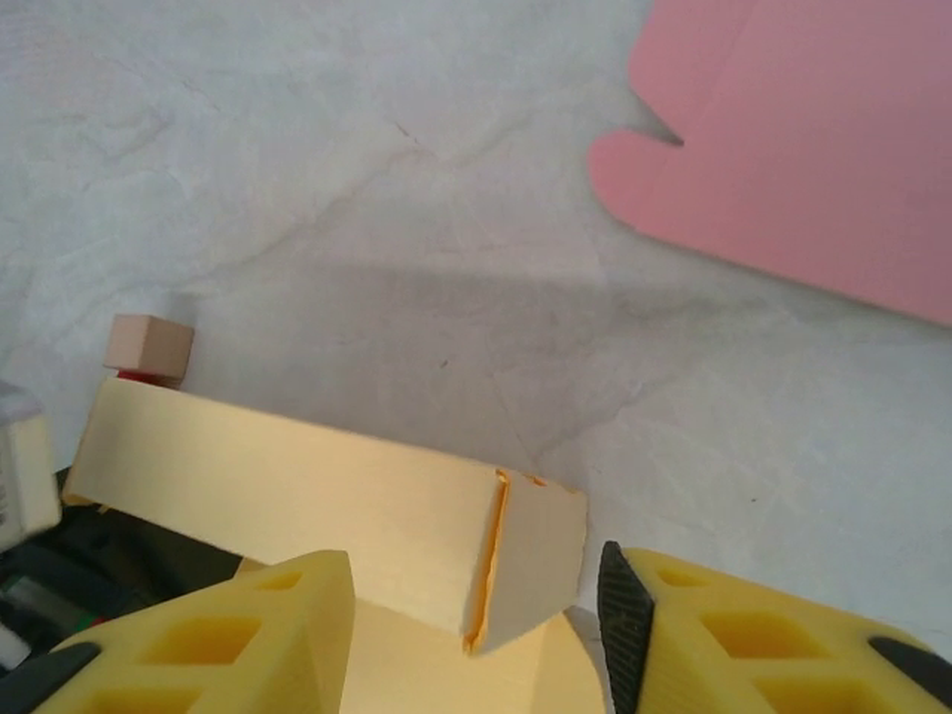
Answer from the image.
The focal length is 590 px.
Query: from the fingertips, is the small wooden cube under 40 centimetres away
Result: yes
